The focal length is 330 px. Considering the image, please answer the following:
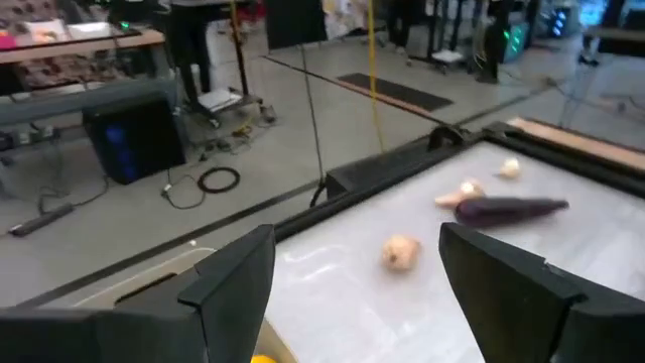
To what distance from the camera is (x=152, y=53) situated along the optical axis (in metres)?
2.32

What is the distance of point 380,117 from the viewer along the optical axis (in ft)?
9.93

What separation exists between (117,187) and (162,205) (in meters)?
0.46

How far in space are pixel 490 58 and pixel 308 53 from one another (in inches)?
104.10

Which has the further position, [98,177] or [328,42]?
[328,42]

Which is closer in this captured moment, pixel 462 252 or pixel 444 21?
pixel 462 252

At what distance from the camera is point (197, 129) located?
2889 millimetres

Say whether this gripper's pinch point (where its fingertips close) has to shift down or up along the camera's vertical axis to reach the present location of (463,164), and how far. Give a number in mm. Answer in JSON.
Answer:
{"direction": "up", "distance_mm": 57}

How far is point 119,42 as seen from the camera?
2019 mm

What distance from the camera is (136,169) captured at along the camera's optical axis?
7.302ft

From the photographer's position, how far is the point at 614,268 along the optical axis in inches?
15.58

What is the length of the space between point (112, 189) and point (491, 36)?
4236mm

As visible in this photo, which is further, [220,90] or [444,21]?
[444,21]

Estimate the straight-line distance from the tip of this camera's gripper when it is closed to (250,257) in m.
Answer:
0.04

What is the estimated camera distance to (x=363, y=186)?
1.786 ft

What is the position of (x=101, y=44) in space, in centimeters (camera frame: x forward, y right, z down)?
(197.2, -136.7, -85.5)

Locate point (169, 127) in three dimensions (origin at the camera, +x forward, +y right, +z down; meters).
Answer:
(2.247, -1.073, -0.396)

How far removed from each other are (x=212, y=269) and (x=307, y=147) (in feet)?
8.28

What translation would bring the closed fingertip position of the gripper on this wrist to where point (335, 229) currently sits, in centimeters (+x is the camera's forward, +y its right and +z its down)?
(36.6, 0.4, 4.5)

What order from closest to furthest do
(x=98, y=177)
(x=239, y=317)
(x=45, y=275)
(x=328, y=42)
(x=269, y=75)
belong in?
(x=239, y=317)
(x=45, y=275)
(x=98, y=177)
(x=269, y=75)
(x=328, y=42)

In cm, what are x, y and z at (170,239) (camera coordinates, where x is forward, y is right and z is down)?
(174.6, -82.9, 29.2)

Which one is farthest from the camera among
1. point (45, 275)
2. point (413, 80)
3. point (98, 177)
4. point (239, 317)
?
point (413, 80)

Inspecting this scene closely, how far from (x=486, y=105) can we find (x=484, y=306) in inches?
140.35

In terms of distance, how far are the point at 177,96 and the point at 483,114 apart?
2613 mm

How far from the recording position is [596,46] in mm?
1027

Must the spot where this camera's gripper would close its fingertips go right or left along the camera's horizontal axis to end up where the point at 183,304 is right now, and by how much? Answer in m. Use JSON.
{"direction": "left", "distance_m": 0.035}

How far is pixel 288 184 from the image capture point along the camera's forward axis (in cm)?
214.9
